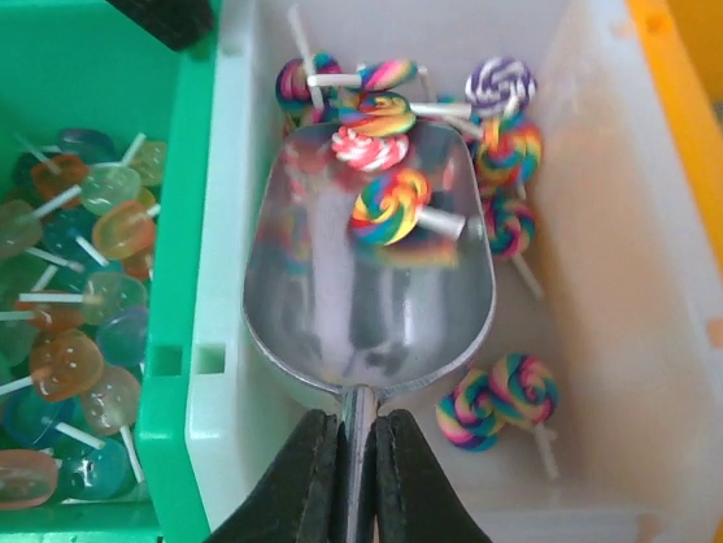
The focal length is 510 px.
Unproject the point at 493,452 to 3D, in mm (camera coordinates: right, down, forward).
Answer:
(46, 63, 178)

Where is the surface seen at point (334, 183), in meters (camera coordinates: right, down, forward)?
(-0.008, -0.025, 0.144)

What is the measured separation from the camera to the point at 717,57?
0.604 ft

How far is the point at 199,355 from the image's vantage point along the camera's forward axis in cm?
11.2

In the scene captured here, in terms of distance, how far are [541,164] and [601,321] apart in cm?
6.7

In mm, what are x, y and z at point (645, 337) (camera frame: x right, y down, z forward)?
(72, 17, 130)

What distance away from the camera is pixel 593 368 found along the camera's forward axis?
15.8 cm

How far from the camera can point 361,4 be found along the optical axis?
0.159m

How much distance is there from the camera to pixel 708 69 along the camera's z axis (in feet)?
0.618

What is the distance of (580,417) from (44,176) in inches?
8.69

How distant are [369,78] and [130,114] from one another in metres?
0.101

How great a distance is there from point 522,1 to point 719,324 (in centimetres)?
11.2

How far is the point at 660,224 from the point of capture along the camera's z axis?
0.123 m

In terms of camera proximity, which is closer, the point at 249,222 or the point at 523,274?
the point at 249,222

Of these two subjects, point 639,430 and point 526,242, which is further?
point 526,242

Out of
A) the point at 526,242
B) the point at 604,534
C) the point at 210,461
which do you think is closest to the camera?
the point at 210,461

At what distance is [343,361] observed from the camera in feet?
0.356

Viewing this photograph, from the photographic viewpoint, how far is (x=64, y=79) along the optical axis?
0.181m

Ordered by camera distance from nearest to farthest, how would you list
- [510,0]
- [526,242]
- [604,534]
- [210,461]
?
[210,461] → [604,534] → [510,0] → [526,242]

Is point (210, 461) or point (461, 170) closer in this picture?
point (210, 461)

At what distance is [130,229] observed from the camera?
0.193m

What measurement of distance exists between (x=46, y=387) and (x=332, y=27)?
0.514 feet

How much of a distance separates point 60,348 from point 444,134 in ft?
0.495
